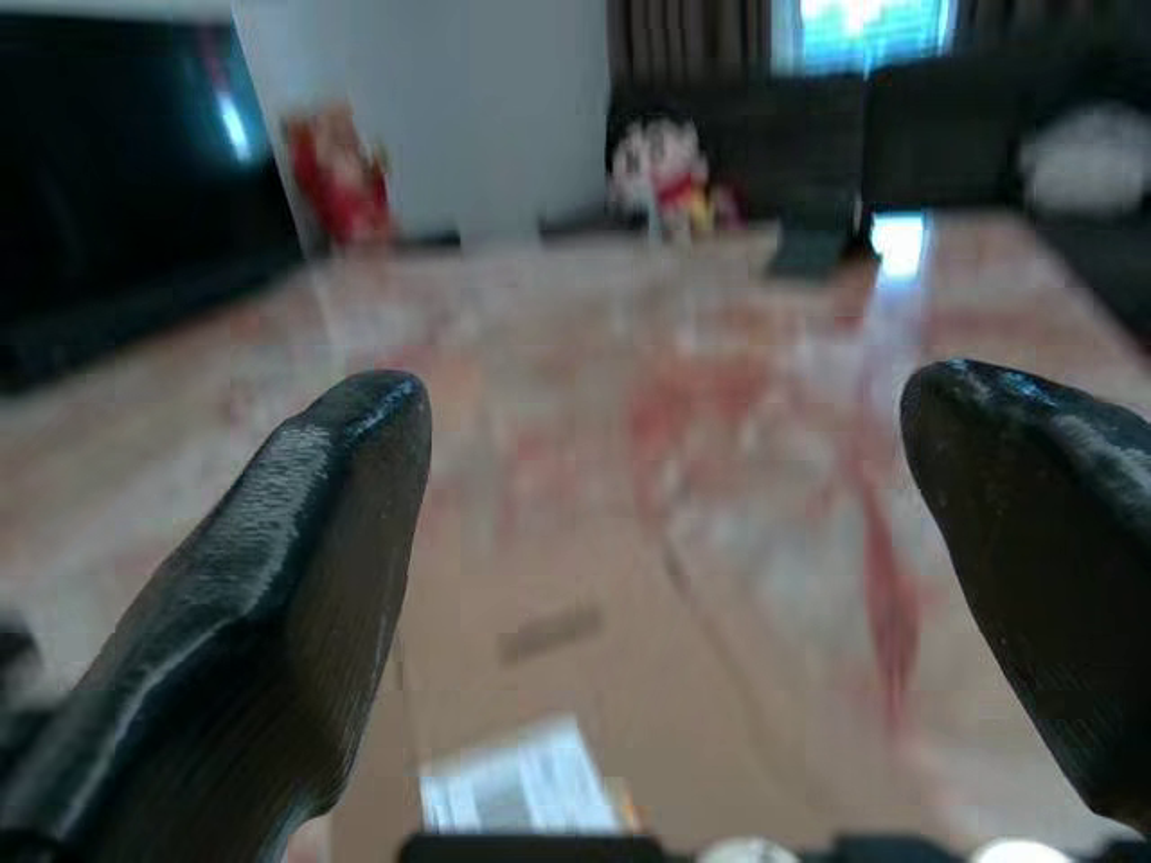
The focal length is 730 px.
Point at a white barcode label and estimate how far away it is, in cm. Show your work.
Pixel: (536, 782)
Edge pixels: (421, 774), (597, 774)
Size in pixels = 597 - 421 = 176 px
Actual size ≈ 5.3 cm
Depth = focal length * actual size / size in pixels = 730 * 5.3 / 176 = 22.0 cm
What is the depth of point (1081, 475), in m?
0.067
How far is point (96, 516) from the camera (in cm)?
42.5
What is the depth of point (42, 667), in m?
0.299
